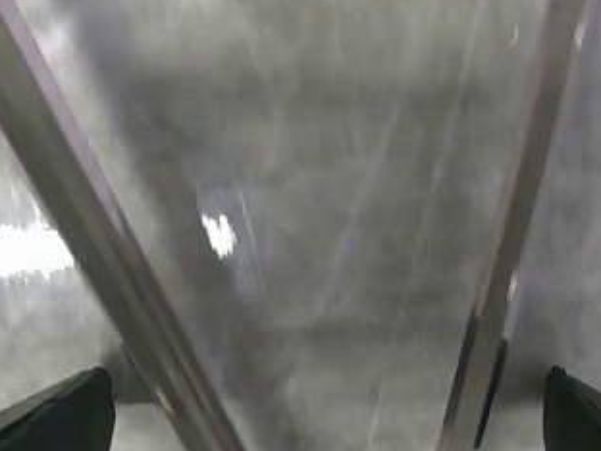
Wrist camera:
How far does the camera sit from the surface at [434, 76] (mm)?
125 mm
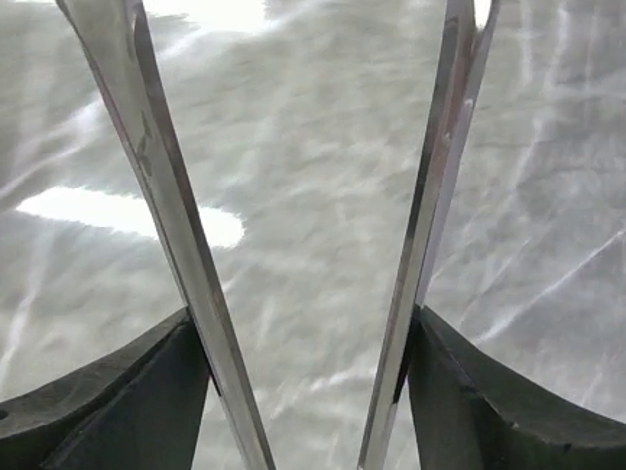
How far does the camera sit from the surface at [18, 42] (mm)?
264 mm
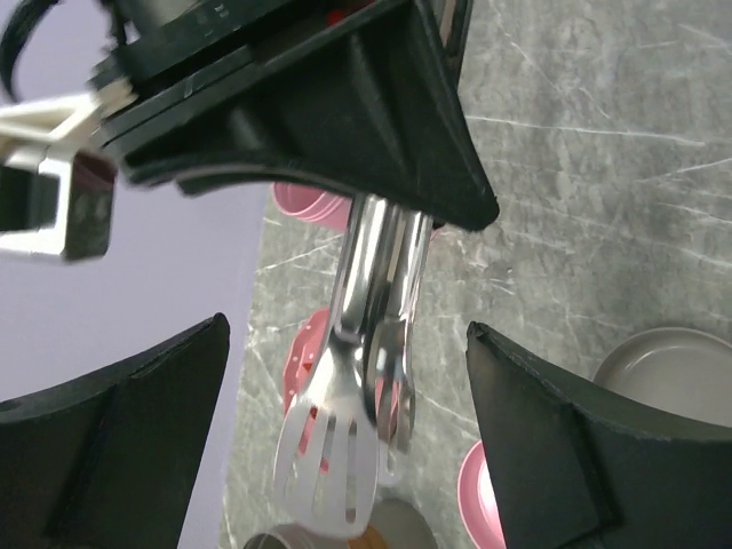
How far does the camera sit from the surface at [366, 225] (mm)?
159 mm
